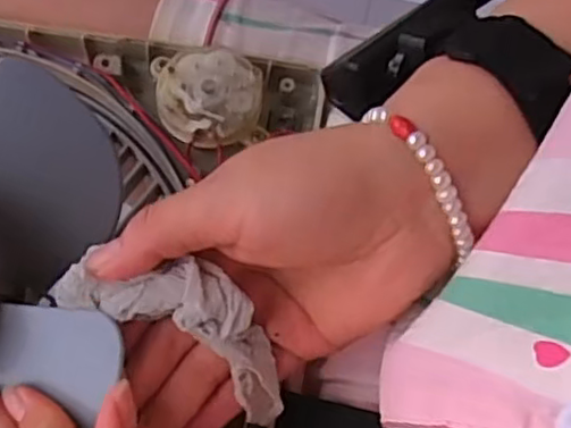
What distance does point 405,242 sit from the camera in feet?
0.82

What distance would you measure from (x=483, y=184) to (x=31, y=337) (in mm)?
183

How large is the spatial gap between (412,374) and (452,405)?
18 millimetres

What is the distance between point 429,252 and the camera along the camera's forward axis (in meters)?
0.25

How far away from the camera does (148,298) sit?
10.53 inches

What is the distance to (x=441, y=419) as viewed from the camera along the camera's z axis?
24.9 centimetres

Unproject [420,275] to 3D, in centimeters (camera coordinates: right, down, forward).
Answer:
(4.6, 2.1, 25.7)

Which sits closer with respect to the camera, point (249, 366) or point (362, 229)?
point (362, 229)

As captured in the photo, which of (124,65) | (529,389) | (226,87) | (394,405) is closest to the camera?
(529,389)

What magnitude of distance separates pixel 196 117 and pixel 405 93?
0.424ft

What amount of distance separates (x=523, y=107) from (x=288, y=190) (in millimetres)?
87

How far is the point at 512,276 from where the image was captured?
241mm

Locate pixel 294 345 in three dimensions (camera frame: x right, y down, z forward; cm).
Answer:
(0.3, 5.1, 28.9)

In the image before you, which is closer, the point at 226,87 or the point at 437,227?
the point at 437,227

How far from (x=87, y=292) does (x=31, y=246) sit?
5.6 cm

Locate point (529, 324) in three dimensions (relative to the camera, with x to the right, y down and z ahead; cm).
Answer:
(7.6, 3.4, 23.8)

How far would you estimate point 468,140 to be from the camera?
25.9 centimetres

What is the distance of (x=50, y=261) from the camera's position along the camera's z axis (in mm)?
320

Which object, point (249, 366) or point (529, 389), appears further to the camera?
point (249, 366)

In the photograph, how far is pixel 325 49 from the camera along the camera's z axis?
42.5cm

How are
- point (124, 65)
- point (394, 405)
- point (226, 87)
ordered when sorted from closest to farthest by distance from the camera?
point (394, 405), point (226, 87), point (124, 65)

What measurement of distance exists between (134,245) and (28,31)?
19.2cm

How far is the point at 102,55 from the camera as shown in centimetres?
39.3
